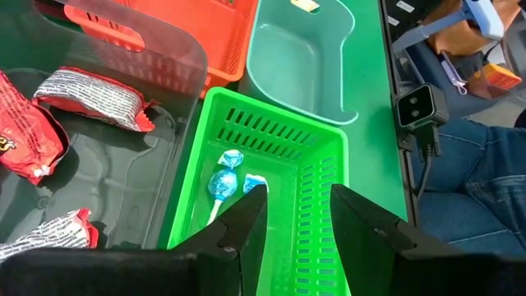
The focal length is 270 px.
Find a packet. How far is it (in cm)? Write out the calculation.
Pixel: (83, 93)
Edges: (92, 117), (103, 76)
Size in the image = √((103 − 92)² + (117 − 76)²) = 42 px
Real size ≈ 2.9 cm
Distance from the camera = focal length × real size / size in the image = 270 × 2.9 / 42 = 18.6 cm
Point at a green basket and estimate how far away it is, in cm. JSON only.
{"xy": [294, 150], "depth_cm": 23.1}
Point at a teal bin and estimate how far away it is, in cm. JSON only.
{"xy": [292, 77], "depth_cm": 28.9}
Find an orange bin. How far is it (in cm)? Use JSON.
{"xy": [216, 20], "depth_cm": 27.3}
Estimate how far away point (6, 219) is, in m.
0.154
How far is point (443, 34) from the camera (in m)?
0.974
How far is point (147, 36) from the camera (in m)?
0.158
